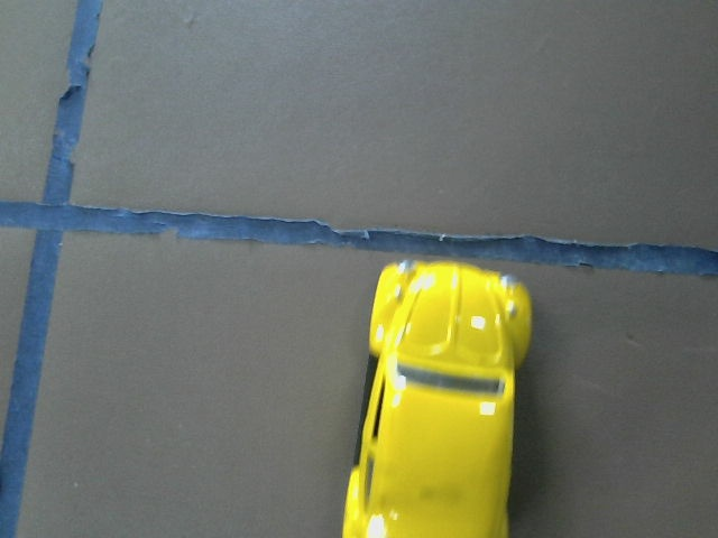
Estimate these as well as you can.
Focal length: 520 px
- pixel (423, 395)-pixel (338, 502) closer to camera: Pixel (423, 395).
- pixel (491, 385) distance from lens: 13.8cm.
- pixel (445, 195) distance from lens: 18.1cm.
- distance from pixel (445, 195) to pixel (279, 333): 7.4cm.
- pixel (351, 435) to pixel (423, 395) straight line: 4.4cm.
- pixel (279, 333) depth: 17.7cm.
